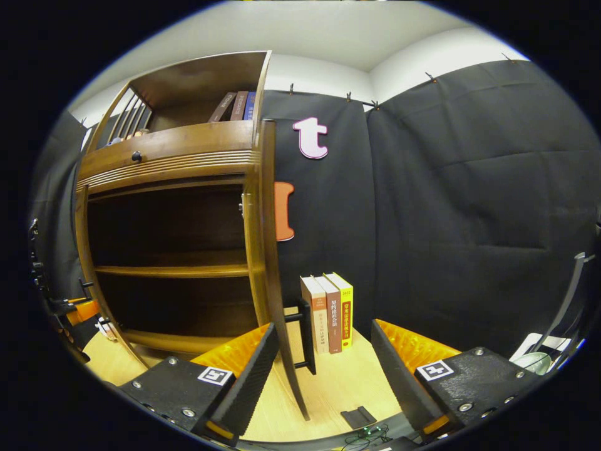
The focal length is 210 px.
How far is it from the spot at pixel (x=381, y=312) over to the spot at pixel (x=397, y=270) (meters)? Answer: 0.341 m
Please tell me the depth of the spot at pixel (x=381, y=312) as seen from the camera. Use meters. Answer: 1.049 m
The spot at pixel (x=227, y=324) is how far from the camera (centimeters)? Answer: 64.2 cm
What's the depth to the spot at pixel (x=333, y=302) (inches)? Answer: 20.2 in
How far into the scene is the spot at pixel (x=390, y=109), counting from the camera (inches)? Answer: 39.8 in
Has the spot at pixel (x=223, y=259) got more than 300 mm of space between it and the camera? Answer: Yes
